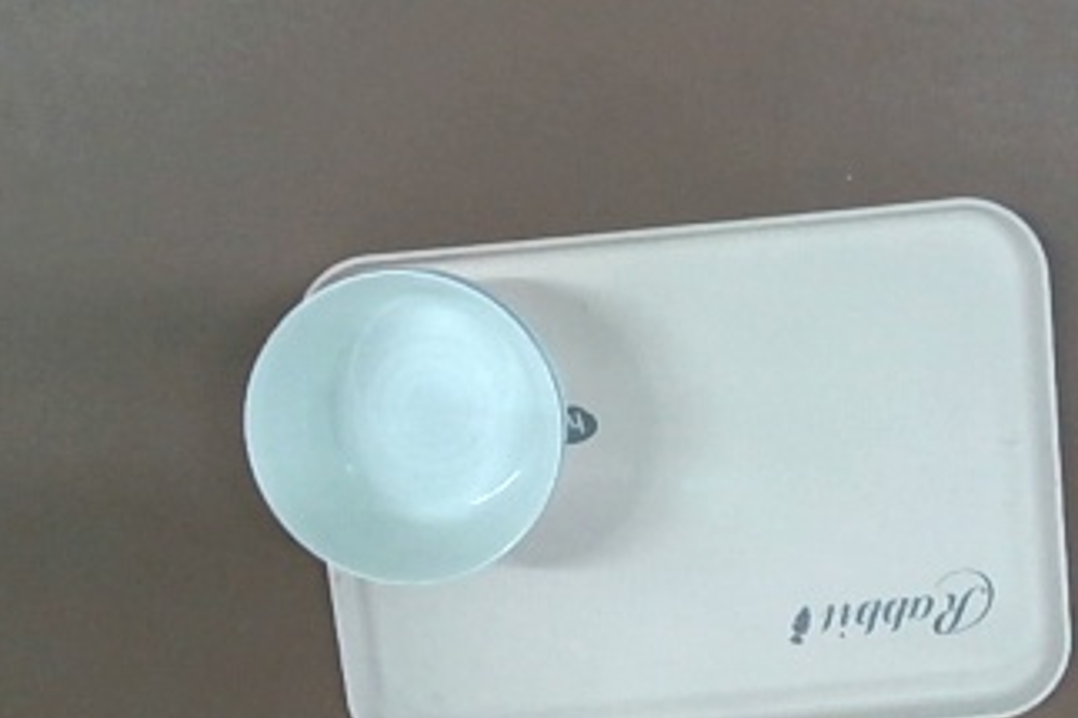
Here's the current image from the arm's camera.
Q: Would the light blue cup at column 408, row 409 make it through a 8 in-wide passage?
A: Yes
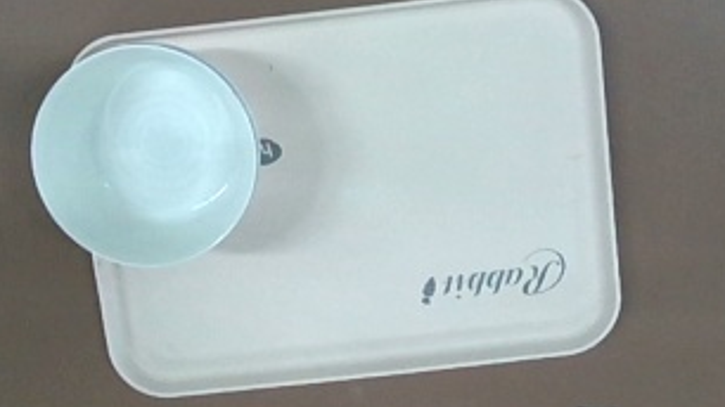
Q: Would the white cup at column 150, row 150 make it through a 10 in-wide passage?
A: Yes
